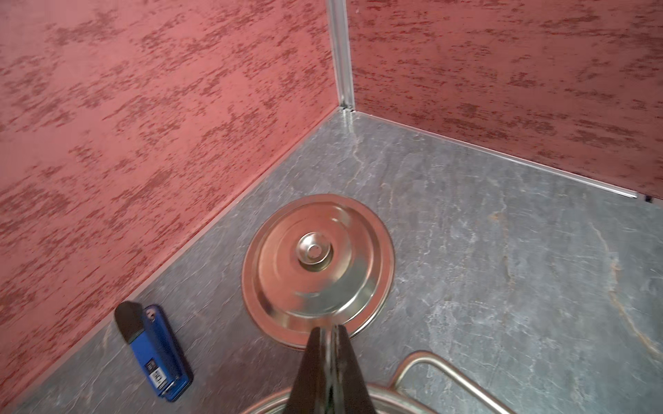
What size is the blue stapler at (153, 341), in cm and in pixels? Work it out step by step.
True size ≈ 14.8 cm
Opposite edges: (130, 301), (182, 392)
Apparent size = √((182 − 130)² + (392 − 301)²) = 105 px
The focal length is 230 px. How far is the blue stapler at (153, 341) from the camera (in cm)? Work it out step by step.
Depth = focal length × true size ÷ apparent size = 230 × 14.8 ÷ 105 = 32.4 cm
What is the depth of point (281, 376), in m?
0.314
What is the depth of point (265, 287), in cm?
38.0
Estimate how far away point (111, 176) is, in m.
0.359
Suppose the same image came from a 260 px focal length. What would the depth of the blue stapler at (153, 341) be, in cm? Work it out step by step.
Depth = focal length × true size ÷ apparent size = 260 × 14.8 ÷ 105 = 36.6 cm
